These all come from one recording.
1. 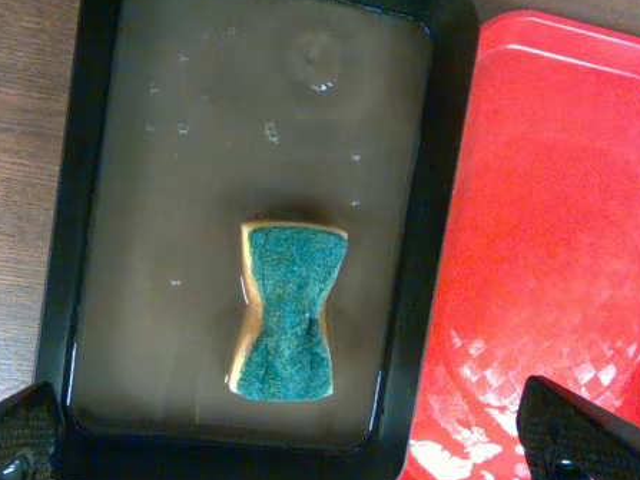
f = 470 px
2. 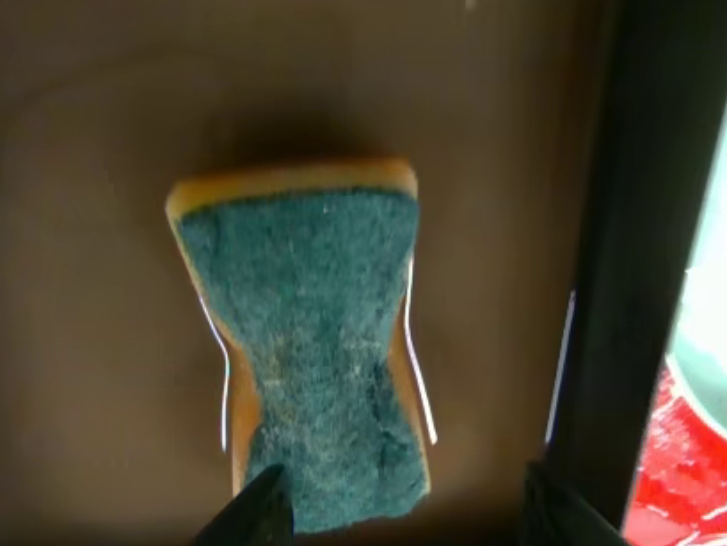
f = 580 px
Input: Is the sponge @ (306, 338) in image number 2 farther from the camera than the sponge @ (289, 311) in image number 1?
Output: No
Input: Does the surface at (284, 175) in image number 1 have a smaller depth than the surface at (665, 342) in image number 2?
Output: No
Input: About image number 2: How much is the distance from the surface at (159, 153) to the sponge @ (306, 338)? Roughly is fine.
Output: About 6 cm
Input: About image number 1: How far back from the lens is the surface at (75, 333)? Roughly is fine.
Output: About 23 cm
